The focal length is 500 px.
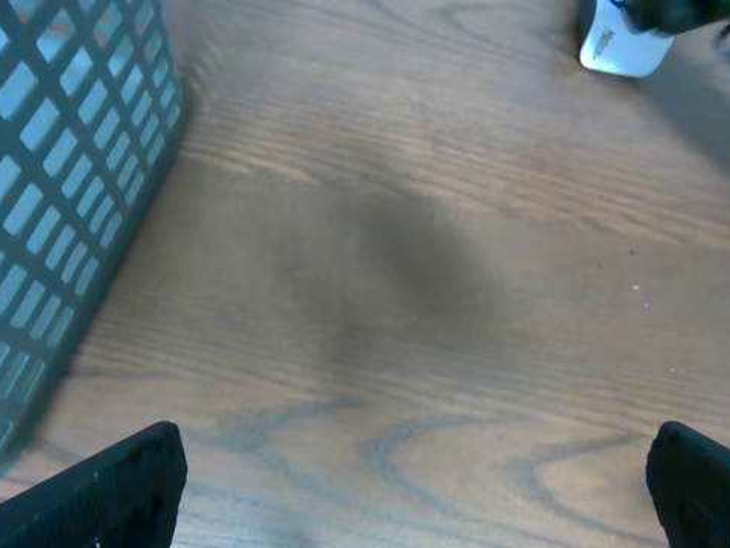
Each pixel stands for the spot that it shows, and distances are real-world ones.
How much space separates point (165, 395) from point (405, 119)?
316 mm

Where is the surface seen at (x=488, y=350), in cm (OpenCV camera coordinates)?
(10.0, 6.2, 38.8)

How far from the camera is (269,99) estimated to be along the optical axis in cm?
47.5

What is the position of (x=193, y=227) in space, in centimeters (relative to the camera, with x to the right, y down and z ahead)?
(-13.8, -3.8, 41.7)

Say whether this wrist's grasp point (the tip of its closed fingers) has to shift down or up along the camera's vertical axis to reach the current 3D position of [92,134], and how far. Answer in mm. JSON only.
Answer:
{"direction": "up", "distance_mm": 113}

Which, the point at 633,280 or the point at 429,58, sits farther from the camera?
the point at 429,58

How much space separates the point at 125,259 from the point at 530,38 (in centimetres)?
46.4

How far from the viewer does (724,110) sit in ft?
1.667

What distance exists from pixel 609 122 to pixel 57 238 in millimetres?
489

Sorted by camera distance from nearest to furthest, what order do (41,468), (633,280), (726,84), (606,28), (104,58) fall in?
(104,58)
(41,468)
(633,280)
(606,28)
(726,84)

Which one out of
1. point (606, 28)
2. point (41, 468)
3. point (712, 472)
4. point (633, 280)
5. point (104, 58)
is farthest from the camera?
point (606, 28)

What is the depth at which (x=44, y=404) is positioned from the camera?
35.4 centimetres

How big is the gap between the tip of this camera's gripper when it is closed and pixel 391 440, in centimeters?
27.8

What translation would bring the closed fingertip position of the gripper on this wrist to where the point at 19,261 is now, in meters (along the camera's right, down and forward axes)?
(-0.185, -0.040, 0.175)

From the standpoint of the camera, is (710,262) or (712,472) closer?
(712,472)

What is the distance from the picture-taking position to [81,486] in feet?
0.245

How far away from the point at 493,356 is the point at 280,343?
167 millimetres

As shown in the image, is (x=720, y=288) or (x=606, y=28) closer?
(x=720, y=288)

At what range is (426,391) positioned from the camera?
374 millimetres

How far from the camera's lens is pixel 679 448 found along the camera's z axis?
0.266ft

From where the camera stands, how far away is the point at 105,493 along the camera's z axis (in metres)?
0.080

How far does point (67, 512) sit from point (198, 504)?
299 mm

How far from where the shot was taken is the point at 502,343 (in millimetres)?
392

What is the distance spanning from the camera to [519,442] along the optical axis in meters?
0.362

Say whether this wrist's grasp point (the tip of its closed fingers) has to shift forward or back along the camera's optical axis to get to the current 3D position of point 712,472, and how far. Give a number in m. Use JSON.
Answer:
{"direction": "back", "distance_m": 0.024}

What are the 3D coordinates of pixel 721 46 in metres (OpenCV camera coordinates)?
(0.428, -0.273, 0.548)

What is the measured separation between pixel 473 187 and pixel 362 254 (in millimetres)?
124
